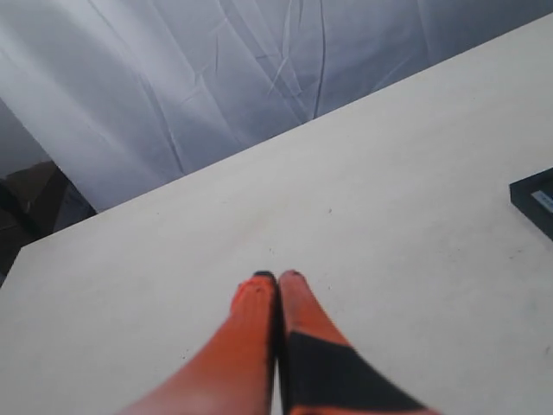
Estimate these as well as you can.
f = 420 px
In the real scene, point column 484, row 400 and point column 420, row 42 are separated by 0.67 meters, point to point.
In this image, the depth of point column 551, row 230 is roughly 0.36 meters.
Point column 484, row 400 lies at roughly 0.29 meters from the camera.
